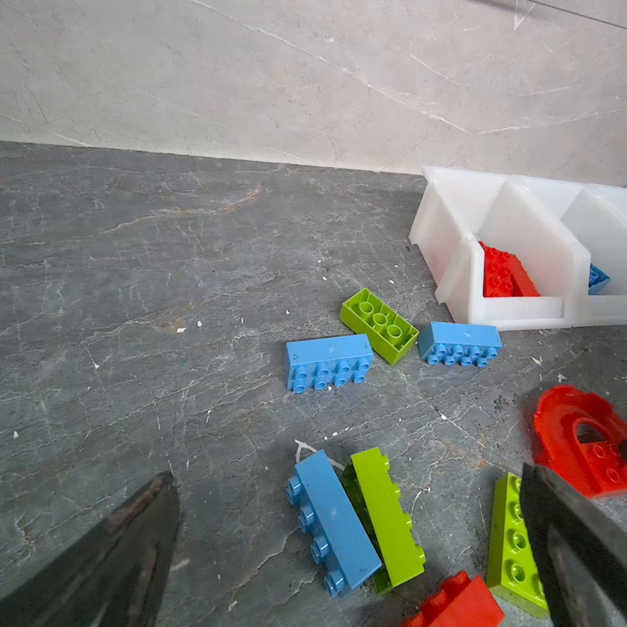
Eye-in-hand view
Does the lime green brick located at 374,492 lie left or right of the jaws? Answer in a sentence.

Measured against the claw, the lime green brick located at 374,492 lies right.

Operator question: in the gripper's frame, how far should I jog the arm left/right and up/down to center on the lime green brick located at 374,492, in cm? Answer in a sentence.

To center the lime green brick located at 374,492 on the tool axis, the gripper moves 1.2cm to the right and 9.7cm down.

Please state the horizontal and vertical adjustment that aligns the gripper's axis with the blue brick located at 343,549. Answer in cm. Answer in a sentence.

Aligning the claw with the blue brick located at 343,549 in gripper coordinates takes 0.5cm to the left and 10.2cm down.

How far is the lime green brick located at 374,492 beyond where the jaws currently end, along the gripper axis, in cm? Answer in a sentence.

Only counting the approach direction, the lime green brick located at 374,492 is forward of the fingertip plane by 7.2cm.

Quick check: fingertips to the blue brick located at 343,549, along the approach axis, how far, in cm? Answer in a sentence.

Projected onto the approach axis, the distance from the fingertips to the blue brick located at 343,549 comes to 4.5cm.

